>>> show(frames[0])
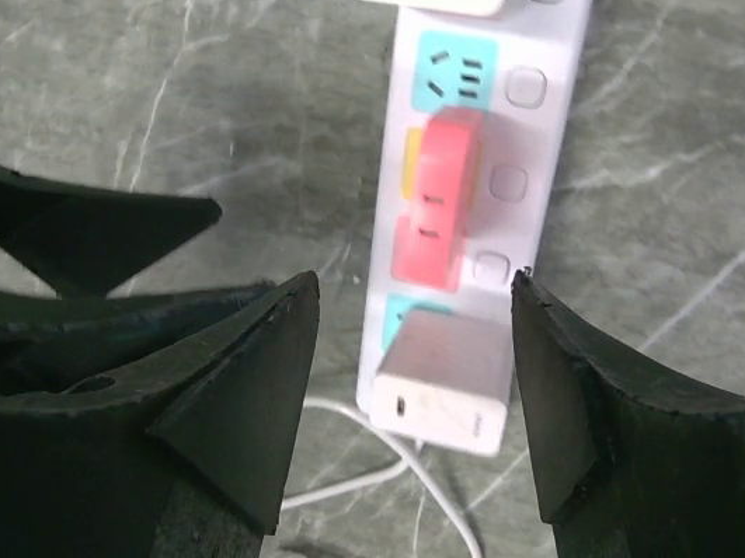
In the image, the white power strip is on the right.
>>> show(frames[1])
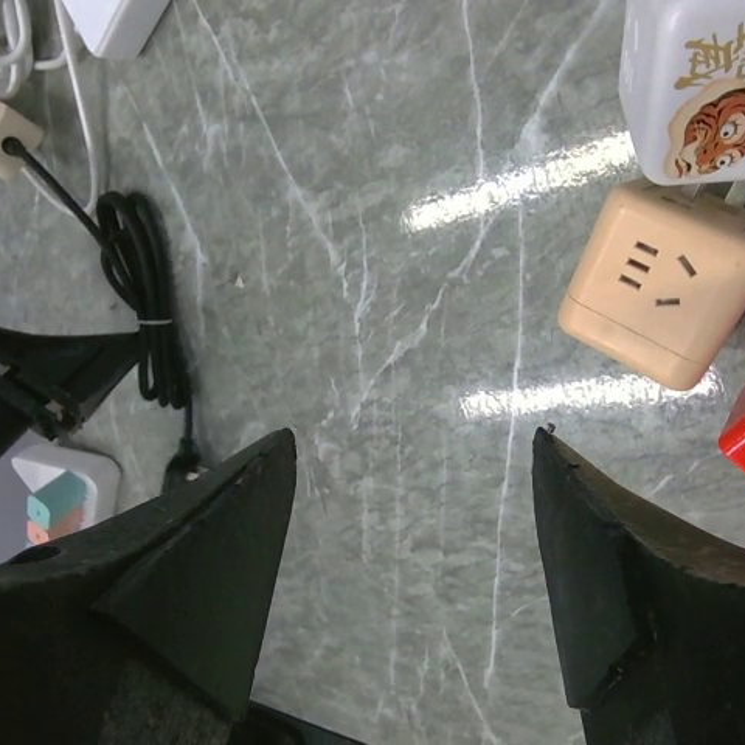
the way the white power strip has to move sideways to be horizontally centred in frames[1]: right.
